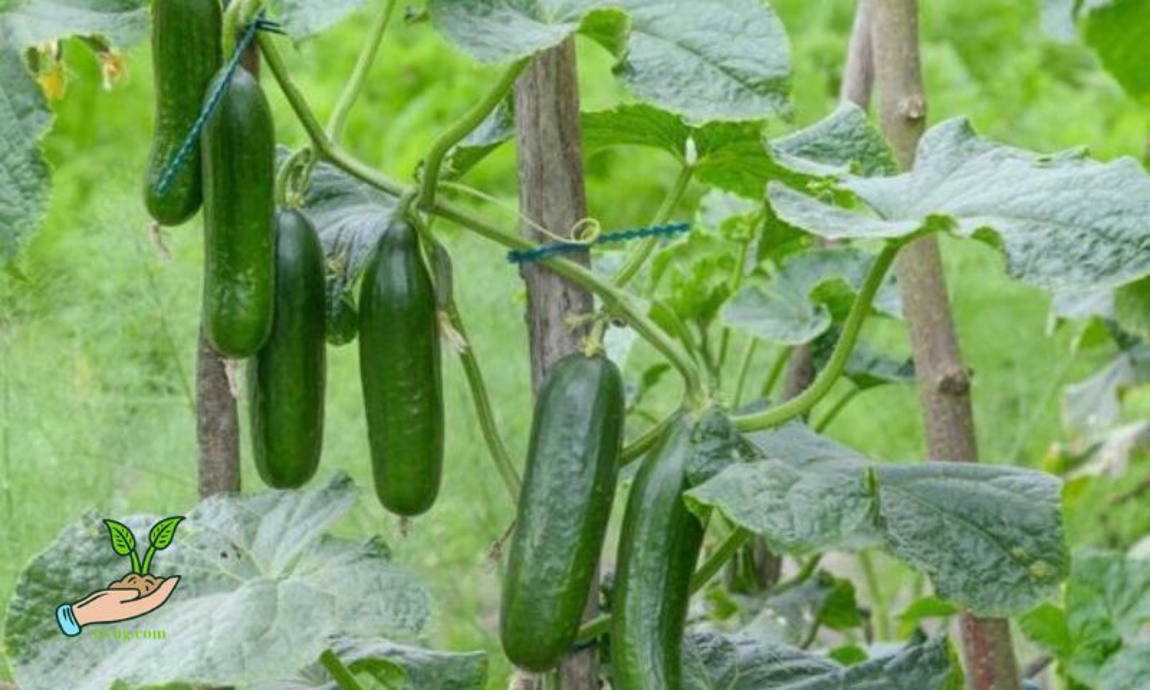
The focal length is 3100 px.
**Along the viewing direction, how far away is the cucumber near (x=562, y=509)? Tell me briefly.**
Close to 4.8 ft.

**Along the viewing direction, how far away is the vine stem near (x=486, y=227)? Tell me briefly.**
Close to 5.0 ft.

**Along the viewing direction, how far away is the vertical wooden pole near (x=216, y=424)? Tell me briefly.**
Close to 5.3 ft.

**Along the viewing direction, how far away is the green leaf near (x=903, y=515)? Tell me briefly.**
Close to 4.9 ft.

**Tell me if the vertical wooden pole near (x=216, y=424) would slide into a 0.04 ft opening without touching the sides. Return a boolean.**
False

